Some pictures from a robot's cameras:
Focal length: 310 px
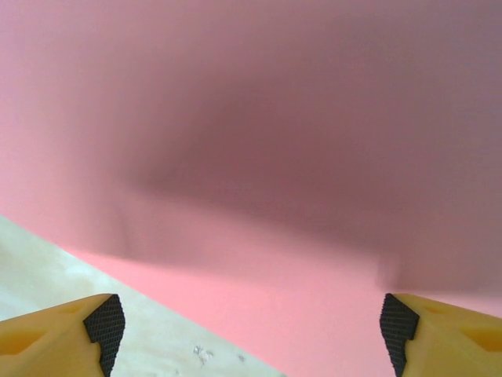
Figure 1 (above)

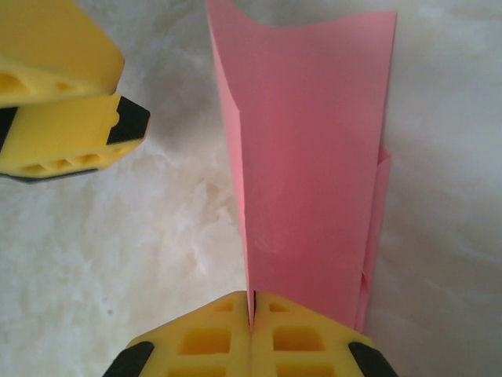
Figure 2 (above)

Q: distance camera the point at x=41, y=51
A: 8.0 cm
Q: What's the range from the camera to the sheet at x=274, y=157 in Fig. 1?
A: 8.9 cm
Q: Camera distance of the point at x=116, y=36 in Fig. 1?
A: 8.0 cm
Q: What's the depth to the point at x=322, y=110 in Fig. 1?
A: 8.2 cm
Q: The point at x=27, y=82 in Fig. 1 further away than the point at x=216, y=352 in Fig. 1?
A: no
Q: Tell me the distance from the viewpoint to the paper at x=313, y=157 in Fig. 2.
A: 12.6 cm
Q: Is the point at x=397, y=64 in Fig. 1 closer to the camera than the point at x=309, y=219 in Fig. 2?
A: yes
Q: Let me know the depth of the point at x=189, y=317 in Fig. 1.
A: 11.7 cm
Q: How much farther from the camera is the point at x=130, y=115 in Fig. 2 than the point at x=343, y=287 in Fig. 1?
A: 3.0 cm
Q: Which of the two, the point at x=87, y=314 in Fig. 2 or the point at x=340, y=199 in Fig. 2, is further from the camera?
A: the point at x=87, y=314 in Fig. 2
